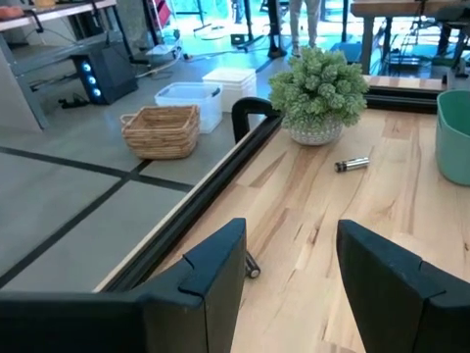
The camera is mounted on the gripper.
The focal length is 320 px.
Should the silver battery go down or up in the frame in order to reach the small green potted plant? up
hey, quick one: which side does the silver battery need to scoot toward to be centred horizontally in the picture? left
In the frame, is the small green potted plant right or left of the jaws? right
